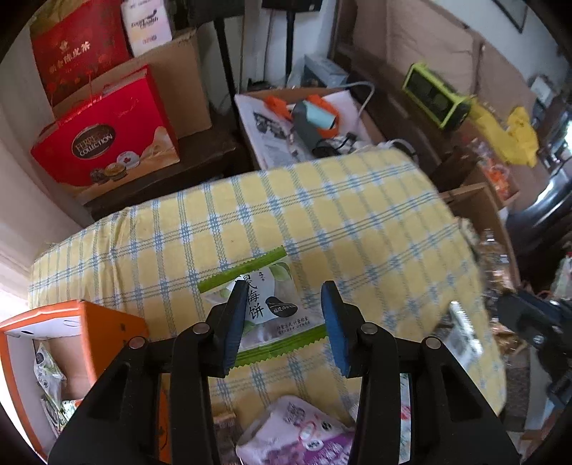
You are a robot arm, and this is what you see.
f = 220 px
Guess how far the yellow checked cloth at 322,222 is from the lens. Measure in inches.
7.9
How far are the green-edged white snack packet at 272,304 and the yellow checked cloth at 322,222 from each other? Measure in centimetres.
10.8
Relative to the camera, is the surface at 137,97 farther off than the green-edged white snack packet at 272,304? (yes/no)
yes
